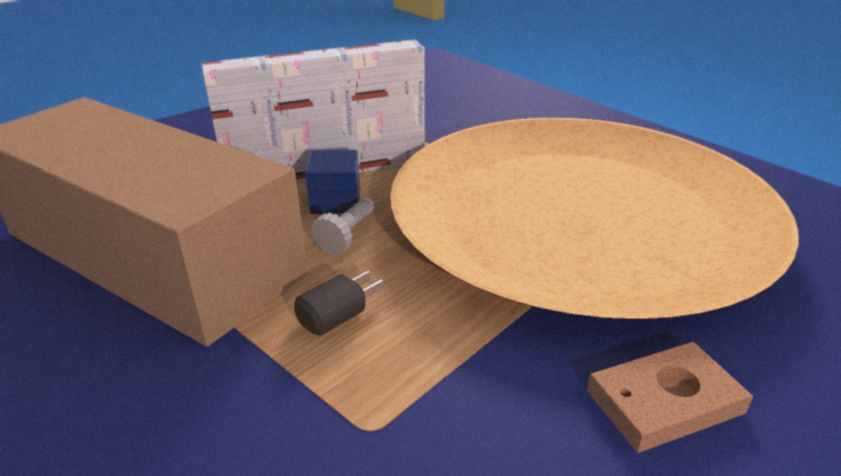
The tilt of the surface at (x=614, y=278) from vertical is 90°.
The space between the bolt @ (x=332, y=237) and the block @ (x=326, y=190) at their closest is 0.9 centimeters.
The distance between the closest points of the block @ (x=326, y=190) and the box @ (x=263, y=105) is 1.9 centimeters.
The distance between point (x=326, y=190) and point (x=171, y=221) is 15.9 centimeters.
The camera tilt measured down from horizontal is 33°.
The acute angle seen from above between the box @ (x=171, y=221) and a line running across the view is 34°.
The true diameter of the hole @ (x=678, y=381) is 2.1 centimeters.
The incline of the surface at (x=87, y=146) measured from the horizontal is 0°.
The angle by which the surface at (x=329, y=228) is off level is 90°.
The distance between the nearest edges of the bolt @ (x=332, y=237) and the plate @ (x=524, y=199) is 1.5 centimeters.
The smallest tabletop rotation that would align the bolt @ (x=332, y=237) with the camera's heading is 29°.
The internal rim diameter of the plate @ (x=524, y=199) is 27.1 centimeters.
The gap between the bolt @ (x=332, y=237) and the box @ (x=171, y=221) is 2.4 centimeters.
